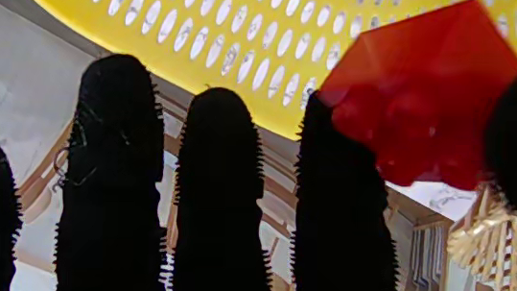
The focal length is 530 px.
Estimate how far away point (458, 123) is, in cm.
8.6
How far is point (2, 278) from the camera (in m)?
0.101
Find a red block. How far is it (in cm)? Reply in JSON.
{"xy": [422, 94], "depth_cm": 8.7}
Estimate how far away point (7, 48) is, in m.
0.570
